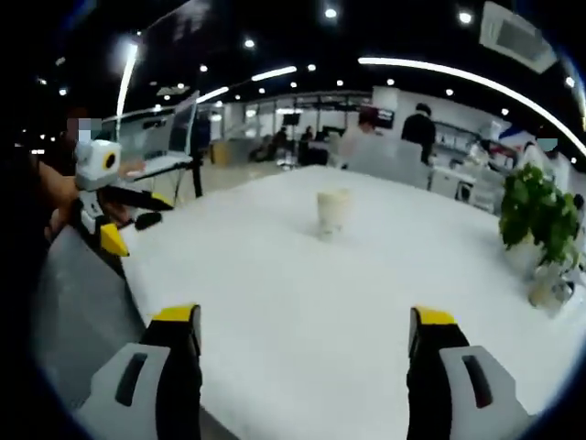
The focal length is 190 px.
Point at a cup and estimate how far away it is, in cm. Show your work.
Position in the image: (332, 202)
Endpoints: (318, 215), (347, 214)
Apparent size = √((347 − 318)² + (215 − 214)²) = 29 px
Real size ≈ 7.1 cm
Distance = focal length × real size ÷ apparent size = 190 × 7.1 ÷ 29 = 46.5 cm
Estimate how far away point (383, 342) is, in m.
0.205
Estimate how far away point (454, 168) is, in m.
3.464
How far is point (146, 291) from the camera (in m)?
0.239
